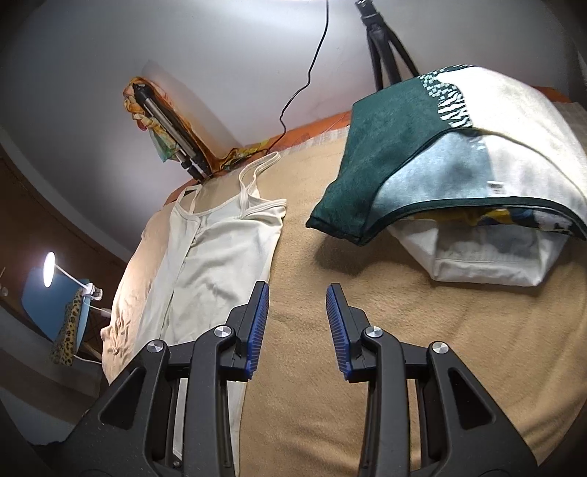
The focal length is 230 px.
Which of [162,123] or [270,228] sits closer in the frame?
[270,228]

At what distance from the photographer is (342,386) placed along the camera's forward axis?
0.461ft

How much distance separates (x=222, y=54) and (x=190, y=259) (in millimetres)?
385

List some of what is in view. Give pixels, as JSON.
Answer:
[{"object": "tripod", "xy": [385, 44]}, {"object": "bare blanket", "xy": [370, 310]}]

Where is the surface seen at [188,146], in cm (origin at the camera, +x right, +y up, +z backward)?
(-25.0, 20.3, -47.0)

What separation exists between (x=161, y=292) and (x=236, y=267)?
0.18m

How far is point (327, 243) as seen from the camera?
0.23 metres

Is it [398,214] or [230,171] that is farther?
[230,171]

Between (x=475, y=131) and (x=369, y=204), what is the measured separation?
11.9 cm

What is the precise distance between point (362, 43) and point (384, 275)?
36.1 centimetres

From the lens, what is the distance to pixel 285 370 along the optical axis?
171 millimetres

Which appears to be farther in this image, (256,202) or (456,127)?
(256,202)

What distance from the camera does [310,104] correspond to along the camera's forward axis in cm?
39.7

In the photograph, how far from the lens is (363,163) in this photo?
0.19 meters

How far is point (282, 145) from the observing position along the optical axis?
0.42 m

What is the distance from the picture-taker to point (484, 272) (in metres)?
0.12

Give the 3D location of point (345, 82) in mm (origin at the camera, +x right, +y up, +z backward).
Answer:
(94, 271, -340)

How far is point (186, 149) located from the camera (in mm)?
471
